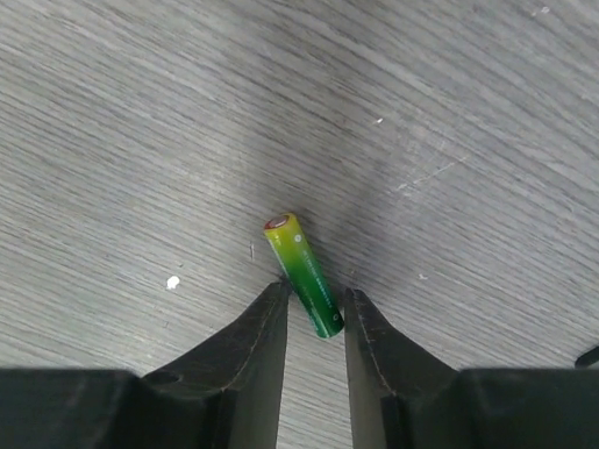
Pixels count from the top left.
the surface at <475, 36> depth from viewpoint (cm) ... 11.6
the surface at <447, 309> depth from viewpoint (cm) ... 15.3
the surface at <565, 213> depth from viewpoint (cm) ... 13.5
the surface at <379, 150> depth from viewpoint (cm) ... 13.0
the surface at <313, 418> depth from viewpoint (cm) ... 17.7
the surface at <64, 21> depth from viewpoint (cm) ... 11.9
